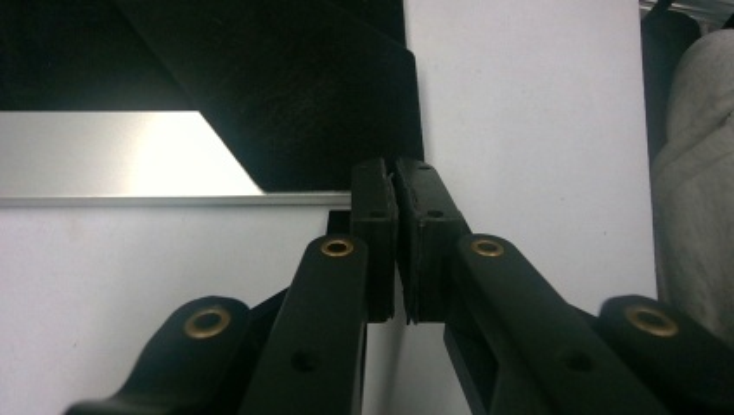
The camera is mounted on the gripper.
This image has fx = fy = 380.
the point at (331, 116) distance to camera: 4.4 inches
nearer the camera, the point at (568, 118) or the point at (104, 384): the point at (104, 384)
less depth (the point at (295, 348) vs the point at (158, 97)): the point at (295, 348)
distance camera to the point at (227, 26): 4.9 inches
